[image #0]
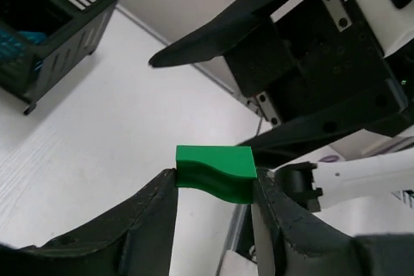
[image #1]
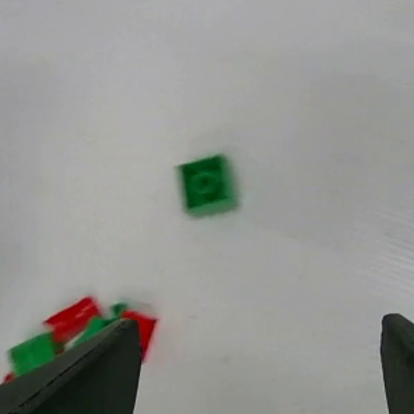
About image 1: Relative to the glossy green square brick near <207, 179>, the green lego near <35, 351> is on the left in the image.
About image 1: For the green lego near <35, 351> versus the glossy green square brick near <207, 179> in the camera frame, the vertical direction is down.
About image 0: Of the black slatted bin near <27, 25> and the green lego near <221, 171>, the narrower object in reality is the green lego.
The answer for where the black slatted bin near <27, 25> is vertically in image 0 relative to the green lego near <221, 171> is up.
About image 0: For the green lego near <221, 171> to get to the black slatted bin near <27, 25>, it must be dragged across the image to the left.
